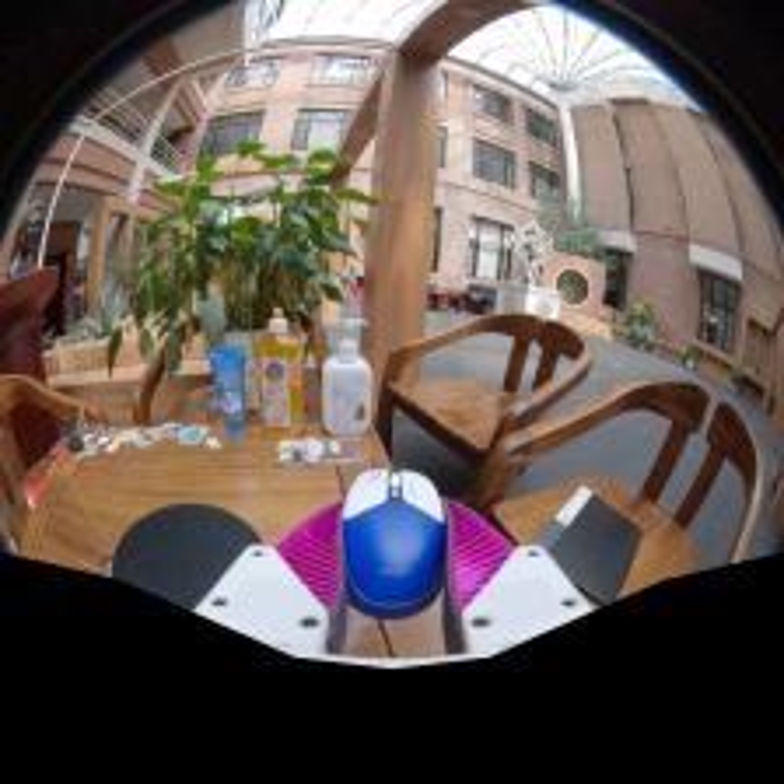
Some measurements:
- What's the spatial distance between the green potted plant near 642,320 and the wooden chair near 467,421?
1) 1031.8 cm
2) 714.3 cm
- 2
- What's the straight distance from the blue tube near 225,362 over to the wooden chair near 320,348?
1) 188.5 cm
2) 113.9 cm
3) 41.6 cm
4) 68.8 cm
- 4
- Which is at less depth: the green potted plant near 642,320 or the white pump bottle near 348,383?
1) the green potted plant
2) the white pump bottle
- 2
